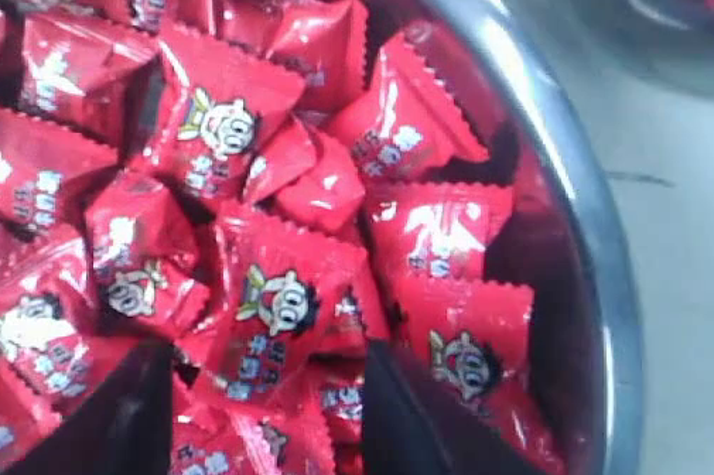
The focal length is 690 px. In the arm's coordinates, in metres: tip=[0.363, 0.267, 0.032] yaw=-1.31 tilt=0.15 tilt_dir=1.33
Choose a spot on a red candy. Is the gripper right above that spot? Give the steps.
Red candy: pixel (225, 99)
Going straight down, the gripper lands at: (279, 344)
Gap right in the image ≈ -0.013 m
Gap up in the image ≈ 0.046 m
Image right, in the arm's axes = (cos(yaw), sin(yaw)) = (cos(-1.31), sin(-1.31)) = (0.258, -0.966)
Image up, in the arm's axes = (-sin(yaw), cos(yaw)) = (0.966, 0.258)
Move = gap right * image right + gap up * image up = -0.013 * (0.258, -0.966) + 0.046 * (0.966, 0.258) = (0.041, 0.024) m
Goal = tip + move = (0.363, 0.267) + (0.041, 0.024) = (0.404, 0.291) m
Length of the move = sqrt(0.041^2 + 0.024^2) = 0.048 m
Lined up (within 0.02 m)? 0.048 >= 0.02, so no
